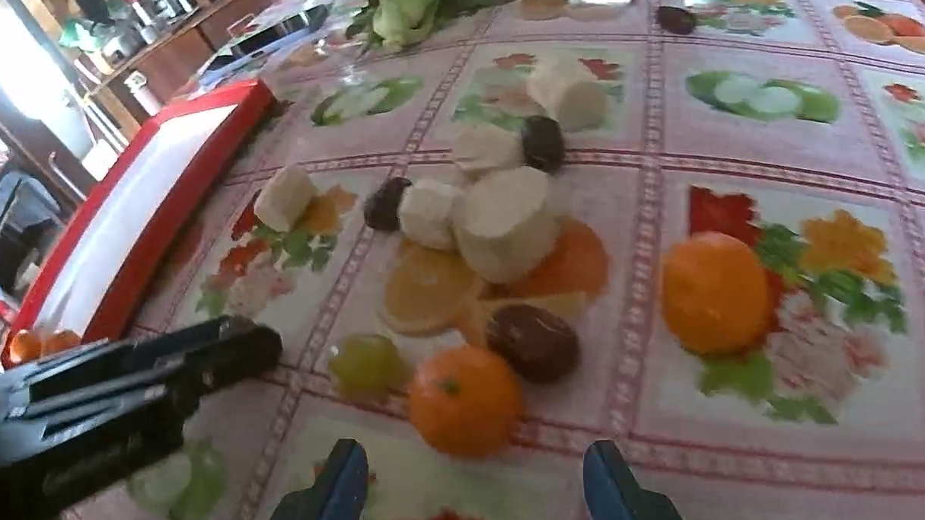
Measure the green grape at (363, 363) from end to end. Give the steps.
Real size ~ 2.4 cm
Endpoints: (347, 336), (384, 397)
Apparent size = sqrt((384 - 347)**2 + (397 - 336)**2) = 71 px
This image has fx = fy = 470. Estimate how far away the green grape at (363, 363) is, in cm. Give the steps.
Distance = focal length * real size / apparent size = 470 * 2.4 / 71 = 15.9 cm
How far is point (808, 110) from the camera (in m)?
0.168
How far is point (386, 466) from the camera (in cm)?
15.0
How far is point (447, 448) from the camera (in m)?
0.128
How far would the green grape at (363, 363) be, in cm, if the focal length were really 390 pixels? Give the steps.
Distance = focal length * real size / apparent size = 390 * 2.4 / 71 = 13.2 cm
